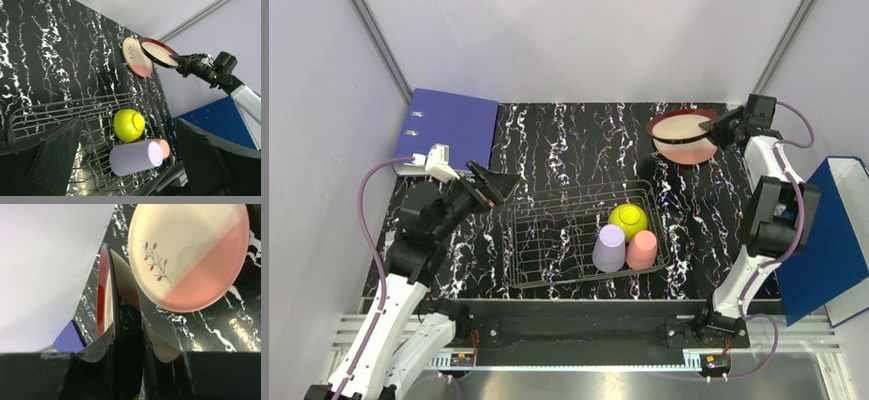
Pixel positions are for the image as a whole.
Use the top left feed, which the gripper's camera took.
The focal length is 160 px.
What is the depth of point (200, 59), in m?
0.62
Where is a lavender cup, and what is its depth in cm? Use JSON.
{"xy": [134, 158], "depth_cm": 39.1}
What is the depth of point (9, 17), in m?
0.39
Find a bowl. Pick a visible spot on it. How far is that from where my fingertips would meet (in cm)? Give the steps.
Where the fingertips would meet: pixel (129, 120), depth ≈ 14.9 cm
Bowl: pixel (128, 124), depth ≈ 47.6 cm
Forward = object depth - fingertip depth = 47.6 - 14.9 = 32.7 cm
Right of the fingertips ≈ -0.5 cm
Down from the fingertips ≈ 5.6 cm
Distance = √(forward² + right² + down²) = √(32.7² + (-0.5)² + 5.6²) = 33.2 cm
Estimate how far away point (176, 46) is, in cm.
94.2
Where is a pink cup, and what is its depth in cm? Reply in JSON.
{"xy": [165, 148], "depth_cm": 46.7}
